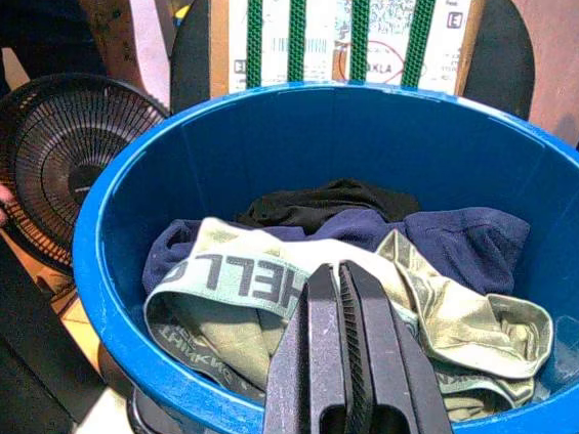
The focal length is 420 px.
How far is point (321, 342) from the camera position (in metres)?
0.08

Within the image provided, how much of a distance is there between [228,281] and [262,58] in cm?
28.1

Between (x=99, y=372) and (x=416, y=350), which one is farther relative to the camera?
(x=99, y=372)

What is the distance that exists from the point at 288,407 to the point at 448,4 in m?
0.40

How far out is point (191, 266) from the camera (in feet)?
0.67

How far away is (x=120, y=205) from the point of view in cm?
25.5

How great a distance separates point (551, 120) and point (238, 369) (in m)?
0.62

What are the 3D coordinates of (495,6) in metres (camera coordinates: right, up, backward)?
(0.219, 0.224, -0.433)

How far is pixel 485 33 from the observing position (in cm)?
43.7

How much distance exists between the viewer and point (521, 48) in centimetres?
44.1

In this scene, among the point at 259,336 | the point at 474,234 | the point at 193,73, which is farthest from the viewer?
the point at 193,73

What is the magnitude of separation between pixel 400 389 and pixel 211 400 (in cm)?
8.0

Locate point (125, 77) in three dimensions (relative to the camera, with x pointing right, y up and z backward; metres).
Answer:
(-0.301, 0.257, -0.760)

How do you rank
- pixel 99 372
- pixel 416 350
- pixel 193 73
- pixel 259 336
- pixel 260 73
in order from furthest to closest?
pixel 99 372 → pixel 193 73 → pixel 260 73 → pixel 259 336 → pixel 416 350

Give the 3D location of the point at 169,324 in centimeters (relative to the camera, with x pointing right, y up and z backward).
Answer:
(-6.4, -5.8, -22.1)

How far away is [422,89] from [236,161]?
0.18 meters

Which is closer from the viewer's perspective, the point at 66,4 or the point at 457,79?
the point at 457,79

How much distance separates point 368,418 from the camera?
69mm

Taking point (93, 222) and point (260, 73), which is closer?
point (93, 222)

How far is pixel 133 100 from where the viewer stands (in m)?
0.63

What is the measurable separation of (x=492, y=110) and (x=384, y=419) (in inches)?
13.17

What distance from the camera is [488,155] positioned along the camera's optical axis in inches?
13.45

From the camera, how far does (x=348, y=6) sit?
0.38 m
